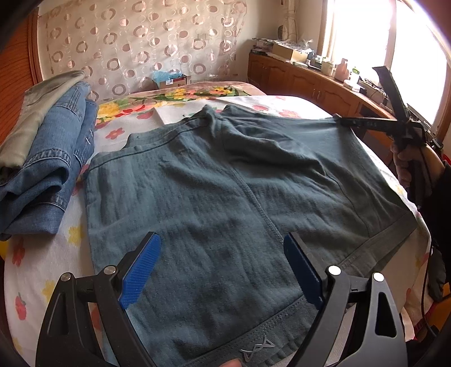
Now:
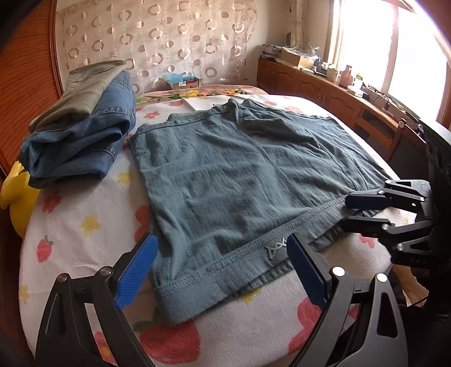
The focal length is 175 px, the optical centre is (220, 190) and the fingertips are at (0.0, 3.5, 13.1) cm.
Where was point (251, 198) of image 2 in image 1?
[223, 285]
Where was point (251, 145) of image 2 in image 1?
[231, 181]
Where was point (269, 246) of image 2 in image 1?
[244, 349]
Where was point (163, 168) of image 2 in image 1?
[109, 232]
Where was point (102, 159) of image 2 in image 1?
[48, 216]
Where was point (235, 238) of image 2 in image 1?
[199, 345]
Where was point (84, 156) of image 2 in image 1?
[30, 211]
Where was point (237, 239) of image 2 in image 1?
[201, 347]
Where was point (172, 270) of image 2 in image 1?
out of view
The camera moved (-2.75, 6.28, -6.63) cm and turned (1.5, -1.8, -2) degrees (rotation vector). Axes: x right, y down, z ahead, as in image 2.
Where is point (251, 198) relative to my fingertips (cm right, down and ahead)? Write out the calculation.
In image 1: (223, 285)
Lens distortion: noticeable, but triangulation still works here
Corrected for the turn = (223, 285) rotated by (-1.5, 1.8, 2) degrees = (225, 291)
Shift in y = 291 - 198 = 93 px
Pixels from centre = 291 - 190 = 101 px
Depth = (focal length * move down - pixels from centre * move ahead) / shift = (175 * 6.28 - 101 * (-6.63)) / 93 = (1099 - (-669.63)) / 93 = 1768.63 / 93 = 19.0 cm
Right of the camera = (x - centre x) * depth / focal length = (251 - 220) * 19.0 / 175 = 3.4 cm
Down from the camera = (y - centre y) * depth / focal length = (198 - 190) * 19.0 / 175 = 0.9 cm
Offset = (right, down, depth) - fingertips = (3.4, 0.9, 19.0) - (0.0, 3.5, 13.1) = (3.4, -2.6, 5.9) cm
If I closed now, would that point be between the fingertips? no
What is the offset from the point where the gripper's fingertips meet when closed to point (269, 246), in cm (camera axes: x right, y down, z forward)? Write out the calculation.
In image 1: (244, 349)
Lens distortion: too large to triangulate
Depth by eye ≈ 14.5 cm
Right of the camera ≈ 4.3 cm
Down from the camera ≈ 4.9 cm
Offset = (right, down, depth) - fingertips = (4.3, 4.9, 14.5) - (0.0, 3.5, 13.1) = (4.3, 1.4, 1.4) cm
If I closed now, would that point be between the fingertips? maybe
